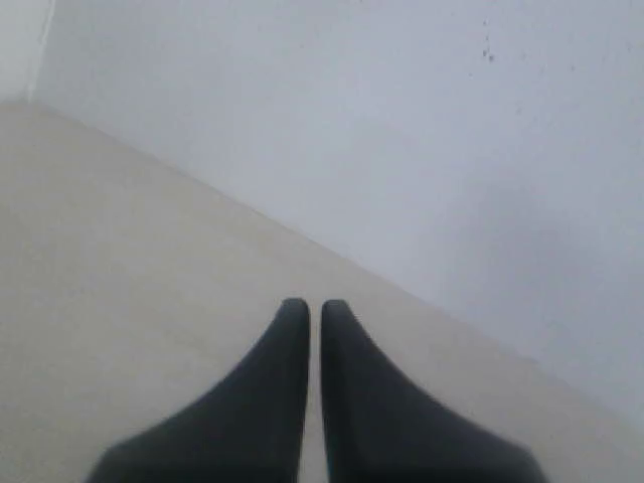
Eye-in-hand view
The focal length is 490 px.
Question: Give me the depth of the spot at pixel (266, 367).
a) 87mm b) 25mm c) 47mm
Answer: a

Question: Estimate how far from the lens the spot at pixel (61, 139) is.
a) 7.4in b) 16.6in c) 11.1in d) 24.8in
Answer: d

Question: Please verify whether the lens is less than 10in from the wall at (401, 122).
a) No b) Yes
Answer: a

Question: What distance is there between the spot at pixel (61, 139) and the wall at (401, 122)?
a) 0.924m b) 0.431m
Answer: b

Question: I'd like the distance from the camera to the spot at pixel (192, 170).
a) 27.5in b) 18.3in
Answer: a

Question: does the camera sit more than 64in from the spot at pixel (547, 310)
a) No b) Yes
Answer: a

